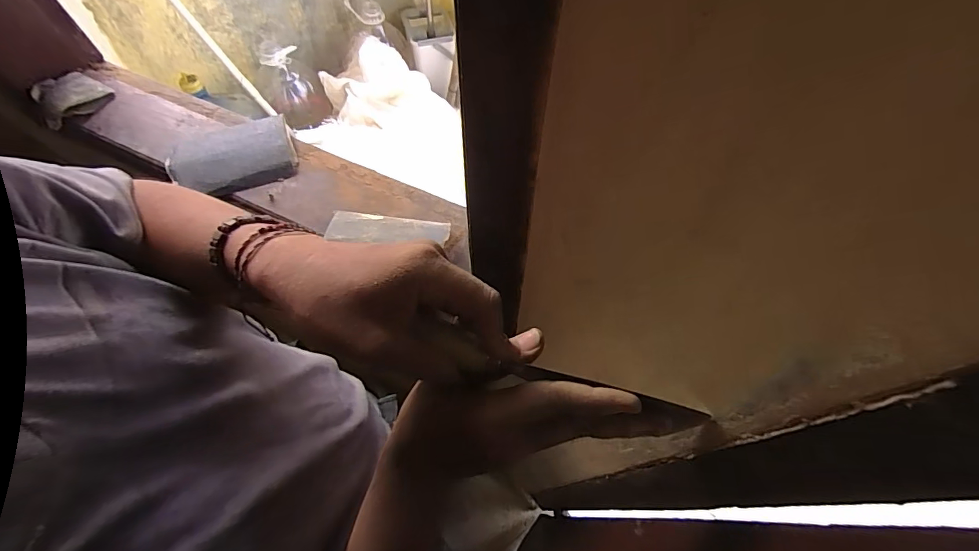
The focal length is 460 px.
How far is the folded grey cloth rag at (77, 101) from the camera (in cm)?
67.7
